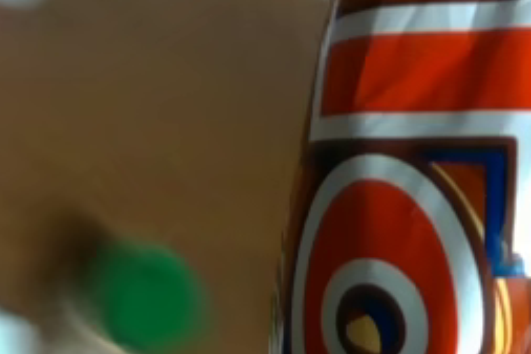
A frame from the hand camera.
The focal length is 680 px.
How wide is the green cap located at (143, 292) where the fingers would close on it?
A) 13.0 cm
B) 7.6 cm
B

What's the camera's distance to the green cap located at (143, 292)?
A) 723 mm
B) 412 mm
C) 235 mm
B

